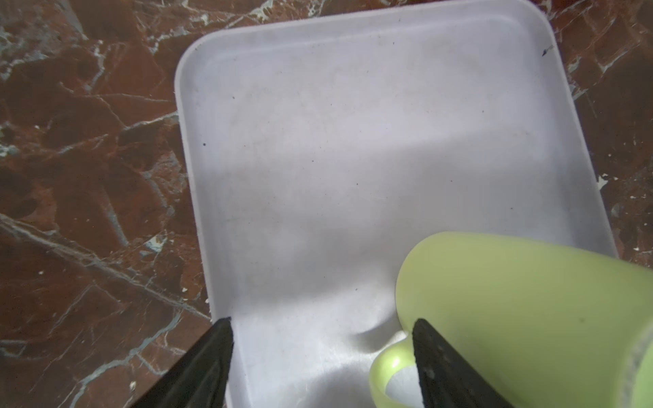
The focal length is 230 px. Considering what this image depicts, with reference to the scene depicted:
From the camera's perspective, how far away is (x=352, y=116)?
0.162 meters

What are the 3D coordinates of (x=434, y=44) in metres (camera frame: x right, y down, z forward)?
(0.082, -0.112, 0.173)

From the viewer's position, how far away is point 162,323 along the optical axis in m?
0.142

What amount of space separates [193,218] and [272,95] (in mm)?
93

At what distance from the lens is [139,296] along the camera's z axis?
0.142m

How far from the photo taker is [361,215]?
15.7cm

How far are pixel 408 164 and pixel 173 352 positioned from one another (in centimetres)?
19.0

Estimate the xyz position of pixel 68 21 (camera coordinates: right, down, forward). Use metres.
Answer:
(-0.170, -0.112, 0.152)

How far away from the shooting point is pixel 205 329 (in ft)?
0.472

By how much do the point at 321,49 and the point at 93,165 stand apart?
0.166m

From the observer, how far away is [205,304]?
145mm

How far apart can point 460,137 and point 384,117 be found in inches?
2.32

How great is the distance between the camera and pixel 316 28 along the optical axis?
158mm

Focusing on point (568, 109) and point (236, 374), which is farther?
point (568, 109)

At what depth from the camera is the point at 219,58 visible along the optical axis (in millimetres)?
154

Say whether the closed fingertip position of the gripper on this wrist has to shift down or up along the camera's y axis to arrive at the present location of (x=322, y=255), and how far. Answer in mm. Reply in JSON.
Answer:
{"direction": "up", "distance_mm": 18}

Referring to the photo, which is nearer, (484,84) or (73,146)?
(73,146)

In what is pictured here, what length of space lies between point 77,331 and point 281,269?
0.125 m

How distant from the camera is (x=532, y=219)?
6.65 inches

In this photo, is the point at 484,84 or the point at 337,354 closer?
the point at 337,354

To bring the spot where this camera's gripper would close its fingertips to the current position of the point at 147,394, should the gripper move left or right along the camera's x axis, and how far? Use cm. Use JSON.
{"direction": "left", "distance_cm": 4.6}

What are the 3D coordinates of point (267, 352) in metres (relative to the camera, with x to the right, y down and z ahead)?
(-0.036, 0.087, 0.143)

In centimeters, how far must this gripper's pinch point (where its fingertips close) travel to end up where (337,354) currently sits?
6.8

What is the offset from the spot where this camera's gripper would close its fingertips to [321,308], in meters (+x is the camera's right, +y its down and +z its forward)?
(-0.002, 0.013, 0.055)

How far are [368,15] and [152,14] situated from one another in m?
0.149
